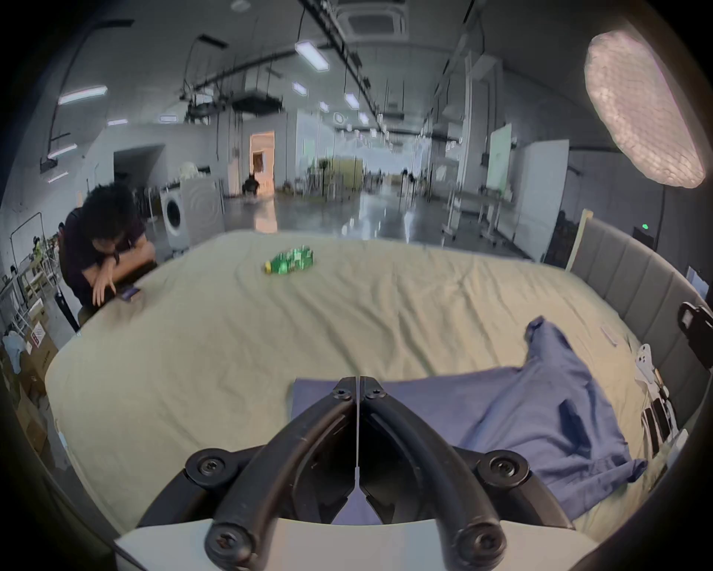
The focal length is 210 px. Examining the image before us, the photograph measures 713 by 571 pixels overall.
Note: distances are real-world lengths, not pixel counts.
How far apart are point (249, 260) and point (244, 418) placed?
568mm

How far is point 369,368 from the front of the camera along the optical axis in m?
0.326

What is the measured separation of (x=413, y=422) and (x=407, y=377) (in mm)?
270

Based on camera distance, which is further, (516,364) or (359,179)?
(359,179)

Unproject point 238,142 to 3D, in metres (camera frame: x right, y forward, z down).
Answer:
(-4.022, 5.415, -4.904)

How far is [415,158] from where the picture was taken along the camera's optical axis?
588.3 cm

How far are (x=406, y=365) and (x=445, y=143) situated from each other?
7.482 meters

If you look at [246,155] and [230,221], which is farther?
[246,155]

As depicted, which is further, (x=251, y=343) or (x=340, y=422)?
(x=251, y=343)

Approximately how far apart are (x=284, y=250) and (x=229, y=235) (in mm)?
432

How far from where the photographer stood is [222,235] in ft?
3.091

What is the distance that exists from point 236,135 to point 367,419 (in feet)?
27.209

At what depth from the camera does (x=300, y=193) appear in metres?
5.773

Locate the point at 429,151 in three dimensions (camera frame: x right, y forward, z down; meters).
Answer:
(2.347, 5.680, -4.350)

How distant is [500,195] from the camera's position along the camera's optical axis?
2824 mm

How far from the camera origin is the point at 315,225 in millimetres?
3148

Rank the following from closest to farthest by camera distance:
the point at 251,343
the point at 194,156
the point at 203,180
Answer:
1. the point at 251,343
2. the point at 203,180
3. the point at 194,156

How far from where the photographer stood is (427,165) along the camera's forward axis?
5887mm

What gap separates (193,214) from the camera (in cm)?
176.0

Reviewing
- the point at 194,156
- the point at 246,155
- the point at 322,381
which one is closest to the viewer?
the point at 322,381

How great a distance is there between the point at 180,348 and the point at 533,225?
3.644 m

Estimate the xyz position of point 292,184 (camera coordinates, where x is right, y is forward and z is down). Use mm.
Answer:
(-2002, 5927, -3175)

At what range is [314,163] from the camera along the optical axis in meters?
6.058
